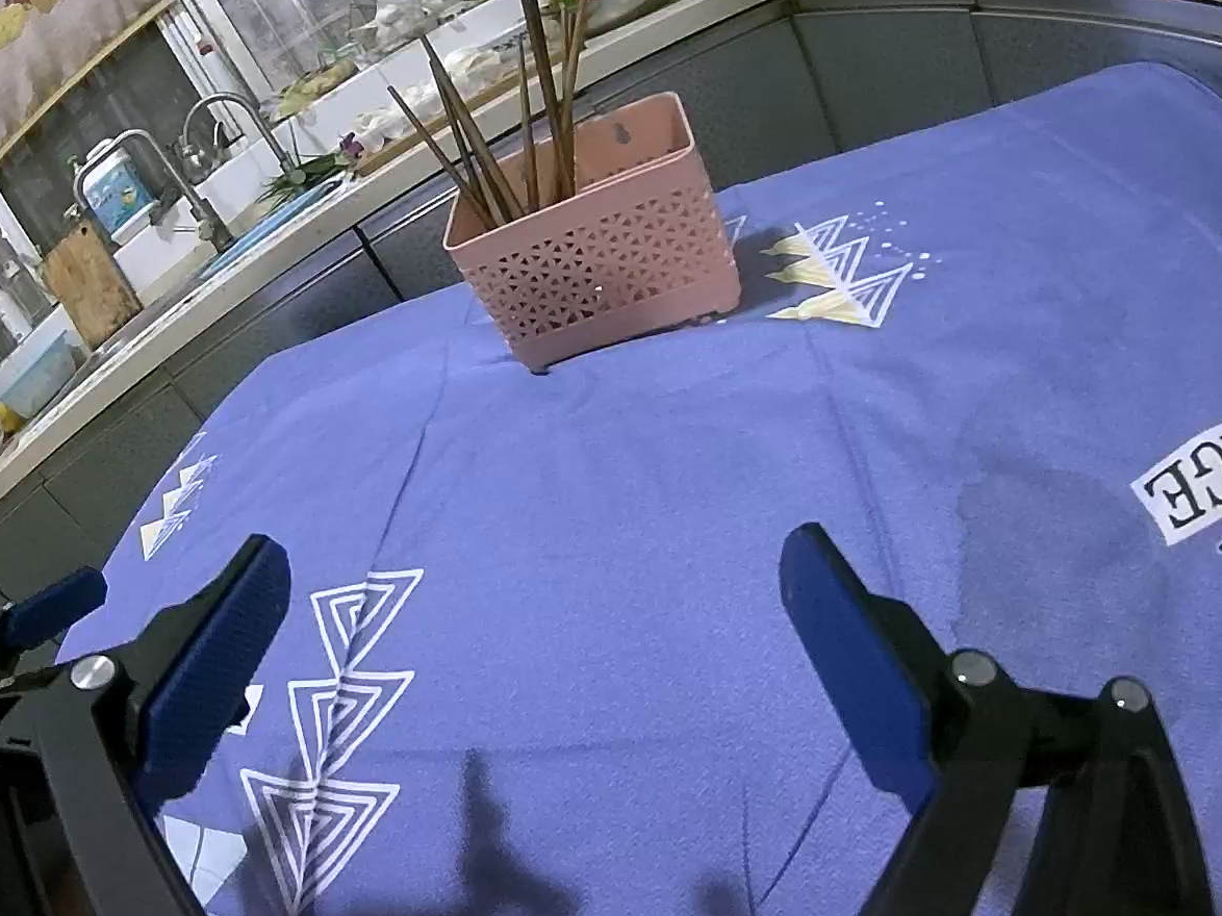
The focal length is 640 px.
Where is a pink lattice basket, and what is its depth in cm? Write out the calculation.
Pixel: (629, 257)
Edge pixels: (469, 283), (713, 195)
Size in the image = √((713 − 469)² + (283 − 195)²) = 259 px
Physical size ≈ 15.9 cm
Depth = focal length × physical size ÷ size in the image = 640 × 15.9 ÷ 259 = 39.3 cm
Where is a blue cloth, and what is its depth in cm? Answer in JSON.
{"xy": [577, 773], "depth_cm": 21.0}
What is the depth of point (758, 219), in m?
0.466
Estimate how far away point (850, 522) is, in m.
0.235
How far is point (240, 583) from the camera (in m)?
0.090
